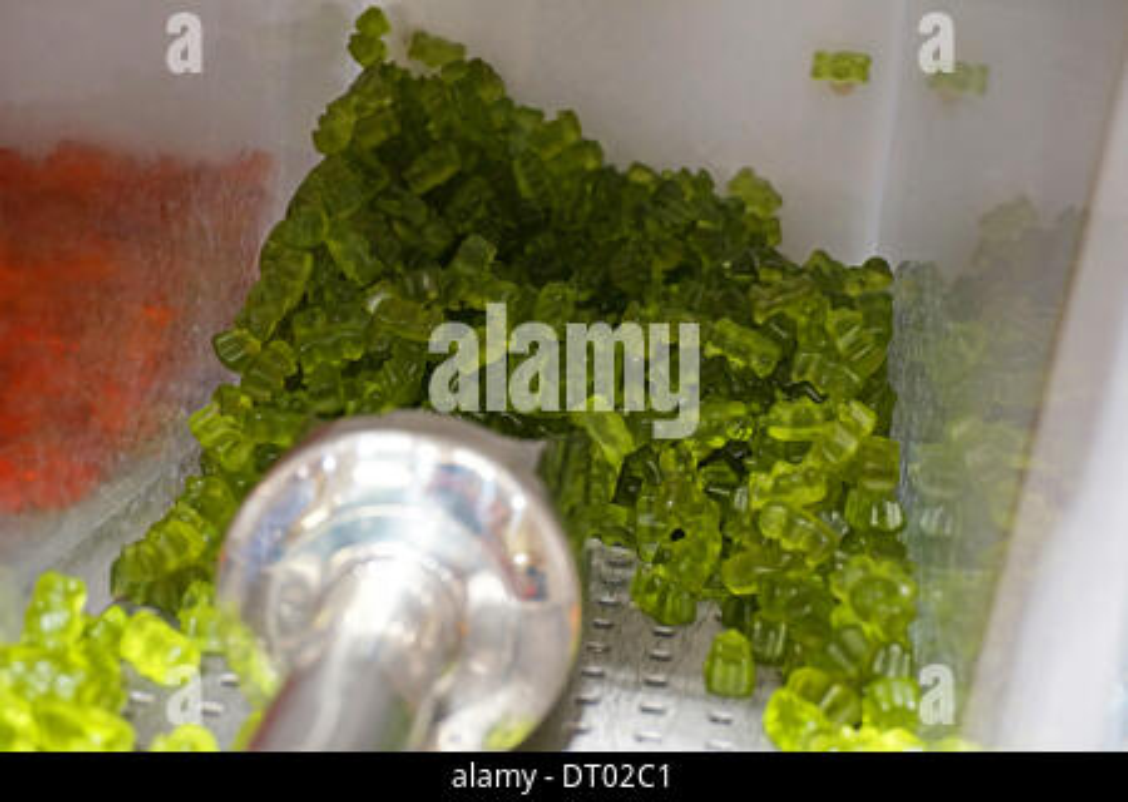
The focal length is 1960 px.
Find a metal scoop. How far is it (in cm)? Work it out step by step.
Pixel: (404, 587)
Edges: (264, 479), (552, 703)
Apparent size = √((552 - 264)² + (703 - 479)²) = 365 px
Real size ≈ 6.9 cm
Distance = focal length × real size / apparent size = 1960 × 6.9 / 365 = 37.1 cm
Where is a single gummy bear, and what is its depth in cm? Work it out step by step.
Pixel: (159, 650)
Edges: (126, 627), (196, 670)
Apparent size = √((196 - 126)² + (670 - 627)²) = 82 px
Real size ≈ 1.9 cm
Distance = focal length × real size / apparent size = 1960 × 1.9 / 82 = 45.4 cm
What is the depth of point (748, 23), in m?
0.605
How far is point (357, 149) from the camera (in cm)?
60.4
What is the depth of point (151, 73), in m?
0.497
